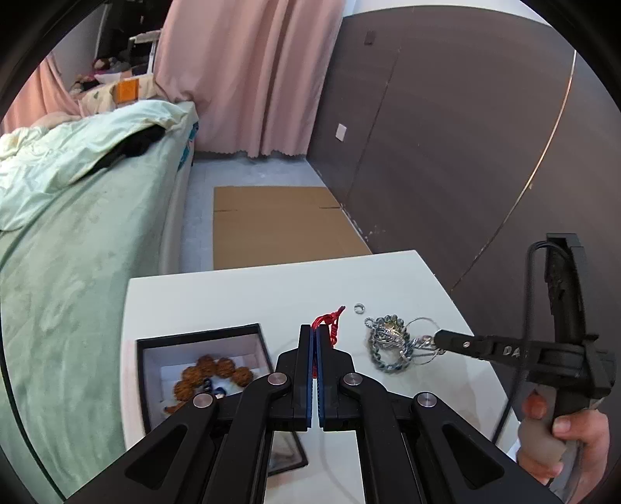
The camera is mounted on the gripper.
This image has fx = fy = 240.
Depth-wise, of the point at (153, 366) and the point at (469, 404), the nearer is the point at (153, 366).
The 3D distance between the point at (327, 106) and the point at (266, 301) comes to 150.7 centimetres.
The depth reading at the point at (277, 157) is 164.7 centimetres.
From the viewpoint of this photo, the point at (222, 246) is 92.4 centimetres away.
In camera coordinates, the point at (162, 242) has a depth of 51.2 centimetres.
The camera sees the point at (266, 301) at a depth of 26.9 centimetres.
